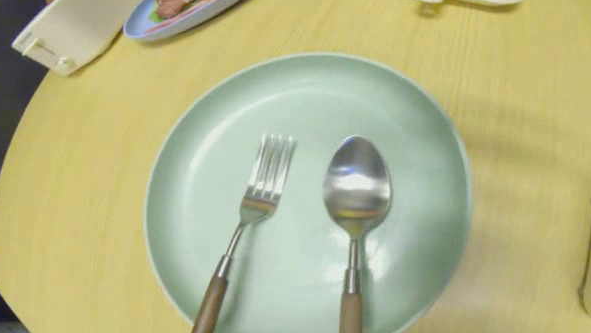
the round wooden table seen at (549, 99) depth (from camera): 18 centimeters
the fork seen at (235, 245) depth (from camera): 19 centimeters
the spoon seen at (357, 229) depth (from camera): 18 centimeters
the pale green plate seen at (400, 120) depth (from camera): 19 centimeters
